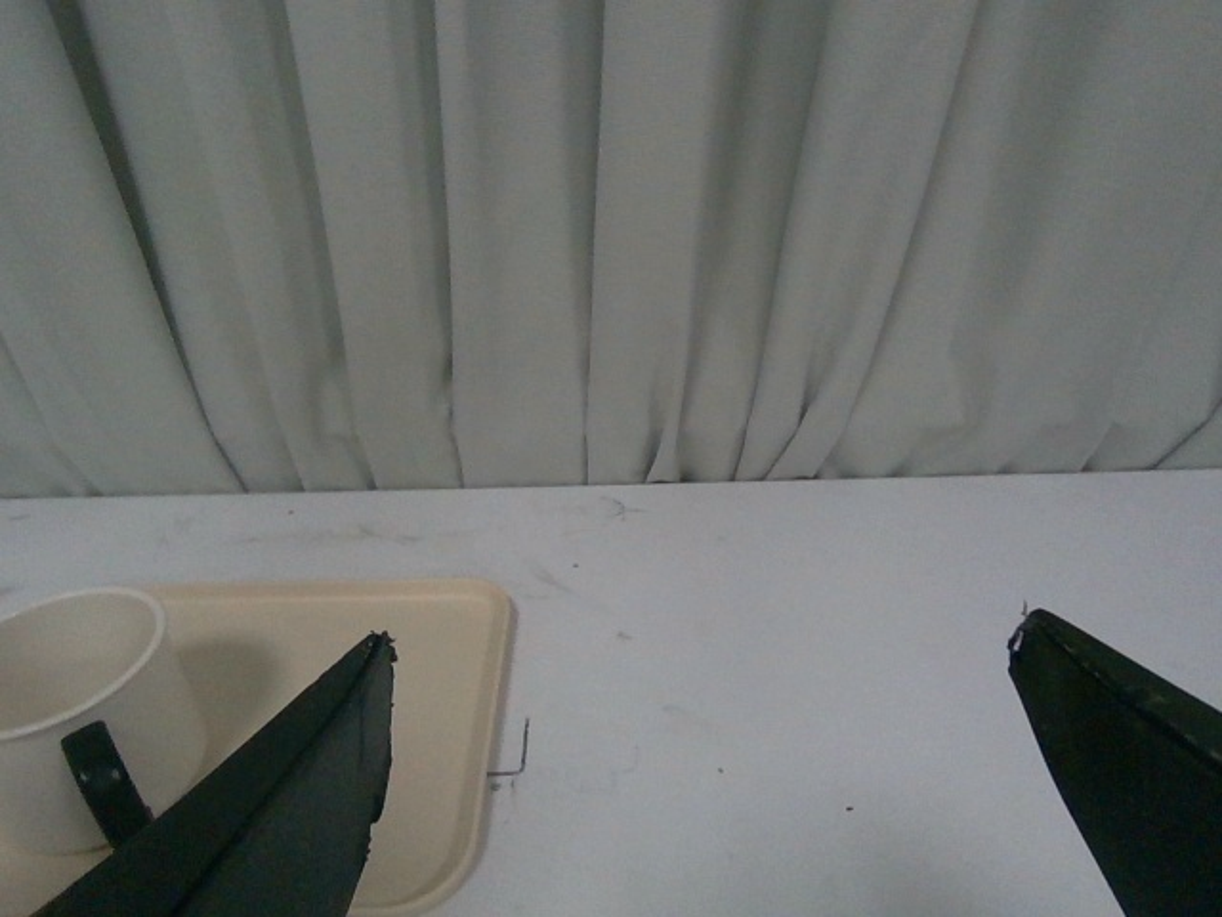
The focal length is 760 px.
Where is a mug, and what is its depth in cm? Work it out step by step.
Location: (86, 658)
Opposite edges: (103, 589), (103, 845)
Size in the image = 845 - 589 = 256 px
Real size ~ 11.9 cm
Depth = focal length * real size / size in the image = 760 * 11.9 / 256 = 35.3 cm
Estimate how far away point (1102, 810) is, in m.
0.084
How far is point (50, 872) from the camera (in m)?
0.343
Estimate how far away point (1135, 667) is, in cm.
8.4
